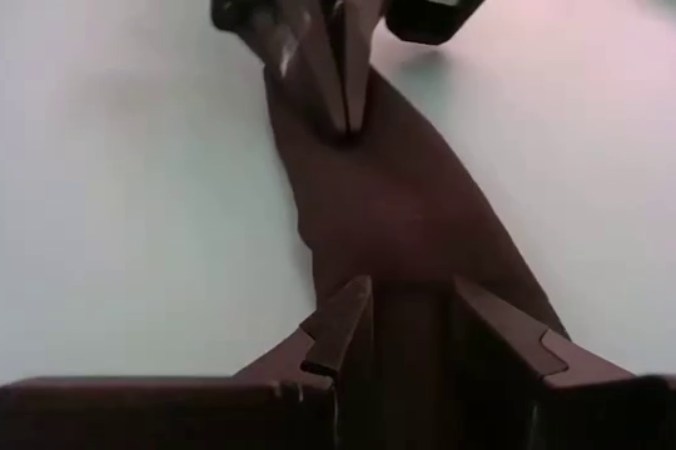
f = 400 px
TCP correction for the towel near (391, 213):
Left: 0.2 inches, up: 0.5 inches.
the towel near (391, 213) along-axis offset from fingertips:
1.3 inches.
